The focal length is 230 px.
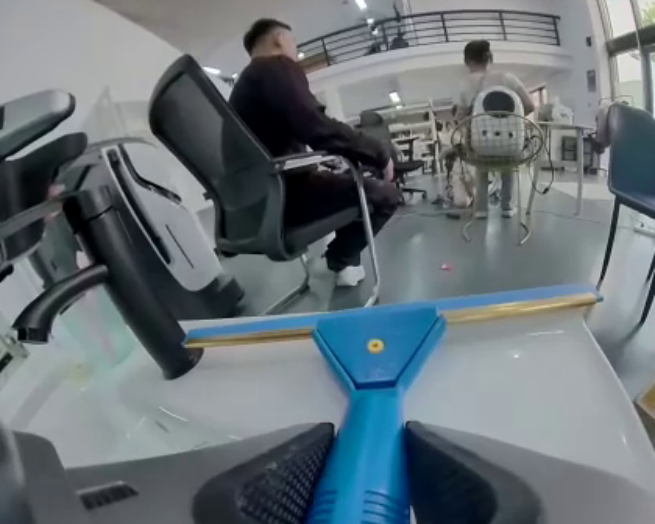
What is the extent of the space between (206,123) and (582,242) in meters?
2.069

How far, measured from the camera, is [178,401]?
0.156 meters

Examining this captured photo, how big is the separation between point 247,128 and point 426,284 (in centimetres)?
98.0

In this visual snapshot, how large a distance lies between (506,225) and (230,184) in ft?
6.160

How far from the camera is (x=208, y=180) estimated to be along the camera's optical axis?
0.892m

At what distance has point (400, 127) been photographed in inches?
223.69

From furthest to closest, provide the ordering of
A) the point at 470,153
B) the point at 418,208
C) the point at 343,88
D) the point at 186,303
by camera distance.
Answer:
the point at 343,88 → the point at 418,208 → the point at 470,153 → the point at 186,303

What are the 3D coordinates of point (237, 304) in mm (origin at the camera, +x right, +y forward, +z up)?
(-576, 1475, -258)

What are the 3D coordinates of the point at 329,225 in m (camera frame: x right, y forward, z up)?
(0.007, 0.829, 0.127)

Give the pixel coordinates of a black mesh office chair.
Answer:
(205, 128)

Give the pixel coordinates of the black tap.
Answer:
(120, 270)

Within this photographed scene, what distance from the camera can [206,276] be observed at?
125.1 cm

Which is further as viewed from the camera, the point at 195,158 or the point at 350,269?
the point at 350,269

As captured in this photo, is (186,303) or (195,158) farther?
(186,303)

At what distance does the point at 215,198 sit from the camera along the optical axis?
968 mm

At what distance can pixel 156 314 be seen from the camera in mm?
211

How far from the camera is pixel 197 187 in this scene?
2.319 metres

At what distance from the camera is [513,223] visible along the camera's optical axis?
61.50 inches

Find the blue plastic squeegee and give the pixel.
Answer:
[376, 348]

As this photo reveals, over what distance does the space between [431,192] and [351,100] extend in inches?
161.31
